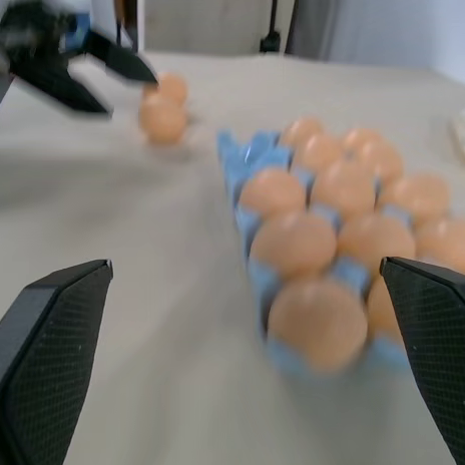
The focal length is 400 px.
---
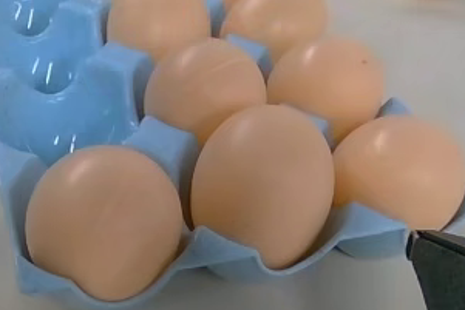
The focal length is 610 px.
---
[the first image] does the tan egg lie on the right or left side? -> Right.
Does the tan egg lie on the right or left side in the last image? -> Left.
